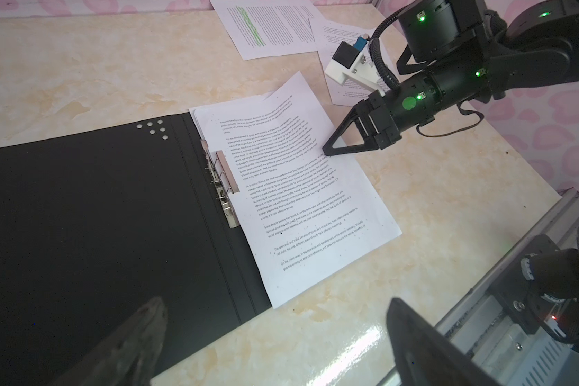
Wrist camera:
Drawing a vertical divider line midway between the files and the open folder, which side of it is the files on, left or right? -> Right
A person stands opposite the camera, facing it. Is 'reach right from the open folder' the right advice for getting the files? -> No
